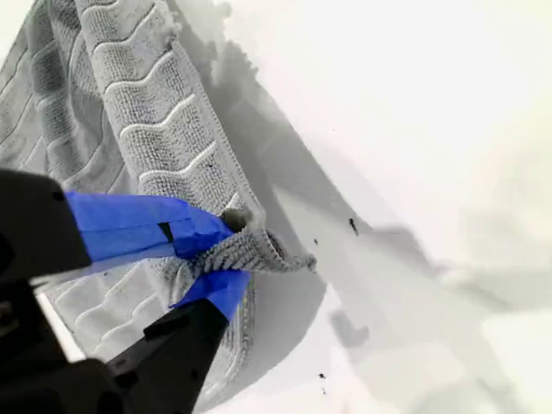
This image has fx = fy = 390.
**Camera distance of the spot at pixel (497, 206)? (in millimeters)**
Roughly 144 mm

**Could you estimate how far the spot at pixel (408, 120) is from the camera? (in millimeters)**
Roughly 154 mm

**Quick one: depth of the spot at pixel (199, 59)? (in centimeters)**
Roughly 20.2 cm

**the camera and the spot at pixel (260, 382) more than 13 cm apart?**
Yep

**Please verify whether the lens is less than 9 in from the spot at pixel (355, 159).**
Yep

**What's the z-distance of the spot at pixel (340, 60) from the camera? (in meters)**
Roughly 0.163 m

